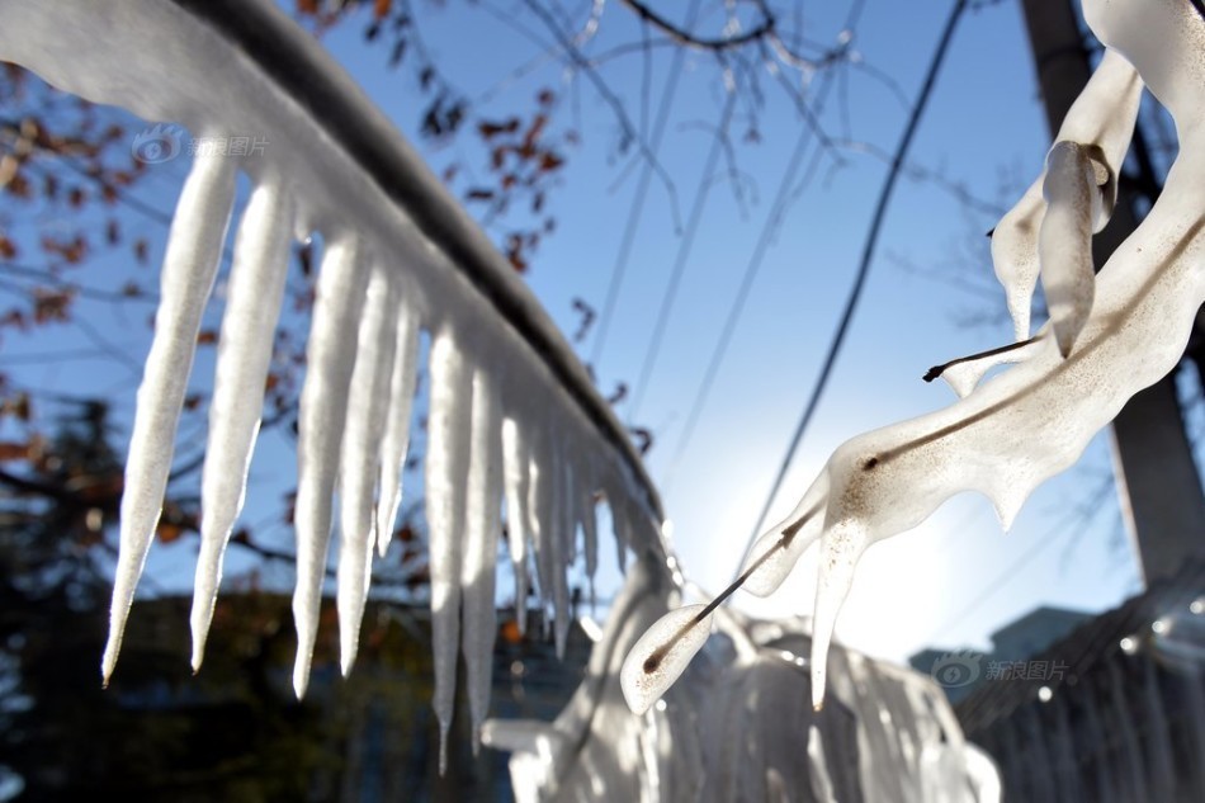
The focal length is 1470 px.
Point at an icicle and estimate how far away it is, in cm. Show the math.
Pixel: (166, 374)
Edge pixels: (105, 683), (212, 161)
Span in pixels = sqrt((212 - 105)^2 + (683 - 161)^2) = 533 px
Real span ≈ 19.0 cm
Distance = focal length * real span / span in pixels = 1470 * 19.0 / 533 = 52.4 cm
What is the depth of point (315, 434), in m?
0.575
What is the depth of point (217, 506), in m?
0.543
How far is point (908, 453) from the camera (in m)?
0.447
